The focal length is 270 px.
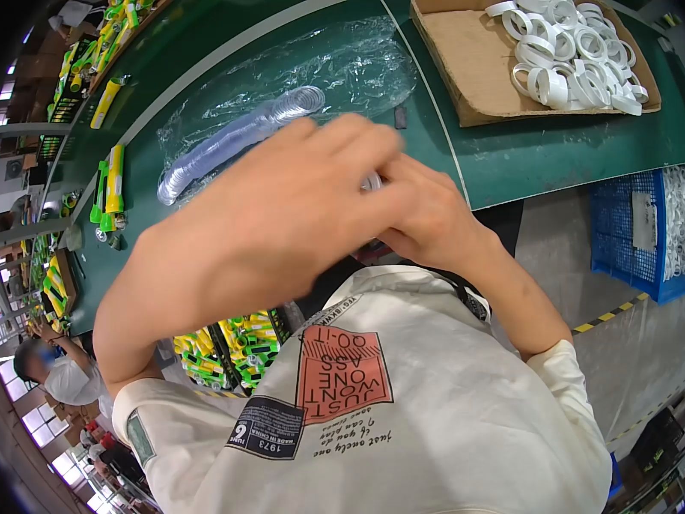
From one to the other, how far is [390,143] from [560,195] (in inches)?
47.91

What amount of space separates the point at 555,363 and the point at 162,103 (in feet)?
2.606

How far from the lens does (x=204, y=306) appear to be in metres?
0.102

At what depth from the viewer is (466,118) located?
0.263m

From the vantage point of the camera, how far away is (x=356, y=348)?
0.321 m

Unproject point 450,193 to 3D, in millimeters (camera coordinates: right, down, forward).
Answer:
(77, -47, 176)

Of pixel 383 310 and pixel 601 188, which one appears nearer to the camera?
pixel 383 310

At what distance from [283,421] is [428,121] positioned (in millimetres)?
390

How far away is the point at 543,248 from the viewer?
3.092 feet

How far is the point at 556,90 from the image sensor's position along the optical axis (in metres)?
0.185

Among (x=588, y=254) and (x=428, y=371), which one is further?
(x=588, y=254)

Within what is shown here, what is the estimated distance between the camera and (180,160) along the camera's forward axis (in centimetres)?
36.3

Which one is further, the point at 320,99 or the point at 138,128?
the point at 138,128

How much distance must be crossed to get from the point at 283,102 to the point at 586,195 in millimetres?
1281

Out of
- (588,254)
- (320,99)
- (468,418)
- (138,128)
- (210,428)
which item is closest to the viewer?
(468,418)

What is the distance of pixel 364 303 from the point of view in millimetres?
384

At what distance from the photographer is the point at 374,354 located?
0.302 meters

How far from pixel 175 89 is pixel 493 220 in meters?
0.705

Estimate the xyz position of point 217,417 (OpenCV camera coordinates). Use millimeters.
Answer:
(-132, 164, 214)

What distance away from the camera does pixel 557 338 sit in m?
0.242

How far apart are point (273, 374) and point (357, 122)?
25.3cm

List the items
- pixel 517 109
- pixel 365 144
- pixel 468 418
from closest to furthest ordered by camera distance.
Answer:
pixel 365 144, pixel 468 418, pixel 517 109

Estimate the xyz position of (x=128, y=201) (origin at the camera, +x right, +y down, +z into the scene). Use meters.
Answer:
(-0.520, -0.136, 0.473)
